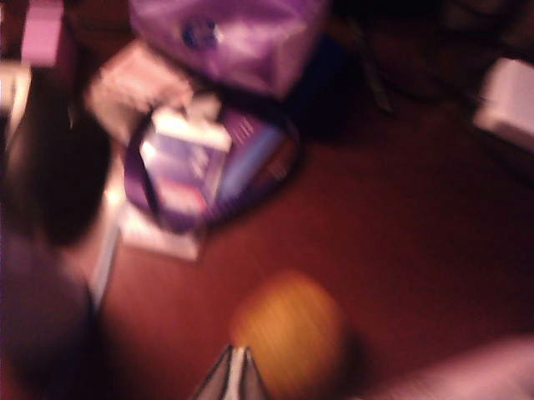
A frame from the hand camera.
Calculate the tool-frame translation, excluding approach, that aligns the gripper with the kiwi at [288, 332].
right by 1.7 centimeters; down by 9.6 centimeters
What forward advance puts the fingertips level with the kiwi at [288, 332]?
about 9.2 centimeters
